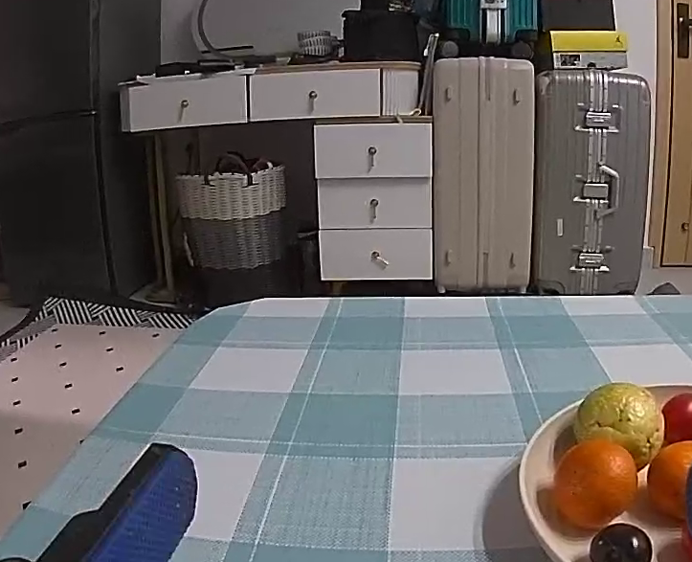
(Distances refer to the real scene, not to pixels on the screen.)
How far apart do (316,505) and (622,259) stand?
66.04 inches

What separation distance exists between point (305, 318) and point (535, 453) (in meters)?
0.31

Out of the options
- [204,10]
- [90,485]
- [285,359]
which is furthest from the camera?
[204,10]

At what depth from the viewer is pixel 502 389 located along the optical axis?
419mm

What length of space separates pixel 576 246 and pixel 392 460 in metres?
1.55

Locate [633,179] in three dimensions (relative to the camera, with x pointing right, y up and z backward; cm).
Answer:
(87.2, 31.6, -163.6)

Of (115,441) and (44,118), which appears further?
(44,118)

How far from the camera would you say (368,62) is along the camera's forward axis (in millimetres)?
1715

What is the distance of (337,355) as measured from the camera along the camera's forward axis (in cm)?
48.7

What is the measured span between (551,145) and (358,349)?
1.39 m

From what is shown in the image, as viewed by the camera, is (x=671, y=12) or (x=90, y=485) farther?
(x=671, y=12)

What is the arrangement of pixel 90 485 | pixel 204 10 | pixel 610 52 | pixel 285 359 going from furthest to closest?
pixel 204 10
pixel 610 52
pixel 285 359
pixel 90 485

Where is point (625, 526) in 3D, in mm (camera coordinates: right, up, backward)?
(122, -112, -228)

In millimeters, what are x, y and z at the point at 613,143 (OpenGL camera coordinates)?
(794, 421, -1610)

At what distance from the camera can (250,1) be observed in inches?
82.24

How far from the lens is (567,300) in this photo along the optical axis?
590 millimetres

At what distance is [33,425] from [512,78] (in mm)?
1654

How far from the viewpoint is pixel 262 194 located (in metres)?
1.88

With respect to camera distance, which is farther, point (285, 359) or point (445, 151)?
point (445, 151)

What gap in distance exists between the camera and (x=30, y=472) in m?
1.17

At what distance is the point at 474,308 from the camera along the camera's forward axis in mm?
574

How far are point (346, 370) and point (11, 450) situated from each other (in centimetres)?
121.1

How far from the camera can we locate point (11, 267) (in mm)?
2116
